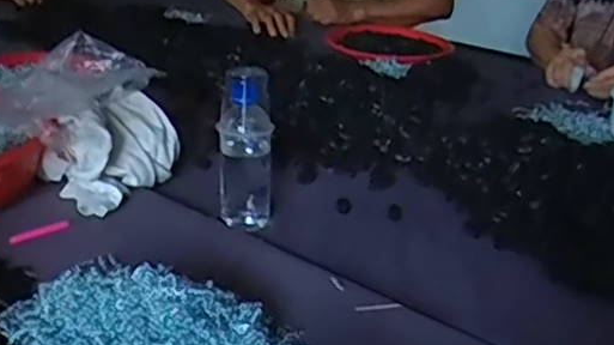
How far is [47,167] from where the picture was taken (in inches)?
34.07

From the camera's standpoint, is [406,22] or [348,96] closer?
[348,96]

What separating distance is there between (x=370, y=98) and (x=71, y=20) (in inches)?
27.30

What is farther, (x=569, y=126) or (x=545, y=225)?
(x=569, y=126)

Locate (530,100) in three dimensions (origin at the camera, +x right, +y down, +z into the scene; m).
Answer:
(0.415, -0.134, 1.339)

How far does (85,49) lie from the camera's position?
84.4cm

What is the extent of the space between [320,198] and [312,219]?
0.247 ft

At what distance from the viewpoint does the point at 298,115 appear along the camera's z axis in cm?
110.6

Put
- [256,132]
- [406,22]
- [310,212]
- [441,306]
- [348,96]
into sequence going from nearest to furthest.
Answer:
[441,306] → [256,132] → [310,212] → [348,96] → [406,22]

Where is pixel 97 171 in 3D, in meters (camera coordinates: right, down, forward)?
(-0.245, -0.001, 0.844)

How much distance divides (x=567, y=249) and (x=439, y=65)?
67.3 cm

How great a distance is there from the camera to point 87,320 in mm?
580

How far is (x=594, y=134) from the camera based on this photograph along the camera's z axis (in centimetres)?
117.2

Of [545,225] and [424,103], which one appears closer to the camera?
[545,225]

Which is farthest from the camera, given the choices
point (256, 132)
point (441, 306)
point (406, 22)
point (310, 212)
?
point (406, 22)

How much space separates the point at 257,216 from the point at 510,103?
62.1cm

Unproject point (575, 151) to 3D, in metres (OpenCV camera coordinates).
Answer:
(0.389, -0.030, 1.046)

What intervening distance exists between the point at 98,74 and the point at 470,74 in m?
0.757

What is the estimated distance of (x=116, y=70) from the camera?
0.843 metres

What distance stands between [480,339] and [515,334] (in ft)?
0.107

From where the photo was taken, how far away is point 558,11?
1.559 m

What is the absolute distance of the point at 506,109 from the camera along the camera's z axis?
1265 mm

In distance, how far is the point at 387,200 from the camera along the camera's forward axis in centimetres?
96.6
